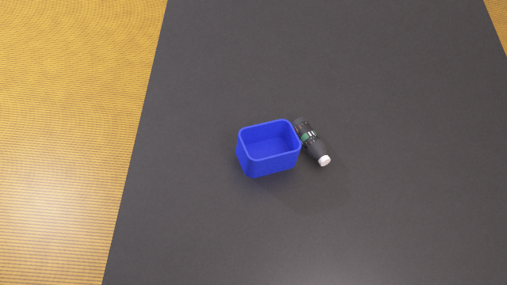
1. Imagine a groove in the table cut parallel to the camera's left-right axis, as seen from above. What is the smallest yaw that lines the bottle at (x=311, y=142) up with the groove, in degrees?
62°
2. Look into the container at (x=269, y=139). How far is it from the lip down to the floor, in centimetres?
7.3 centimeters
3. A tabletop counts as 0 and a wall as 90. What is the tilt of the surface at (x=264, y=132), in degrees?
90°
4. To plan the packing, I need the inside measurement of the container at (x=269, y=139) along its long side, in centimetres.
13.4 centimeters
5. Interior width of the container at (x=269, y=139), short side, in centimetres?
9.5 centimeters
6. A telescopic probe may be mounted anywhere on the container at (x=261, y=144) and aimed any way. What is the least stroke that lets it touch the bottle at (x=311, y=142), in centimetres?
2.7 centimeters
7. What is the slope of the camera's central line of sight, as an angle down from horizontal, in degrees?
53°
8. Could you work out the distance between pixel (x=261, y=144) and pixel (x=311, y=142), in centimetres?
13.2 centimeters
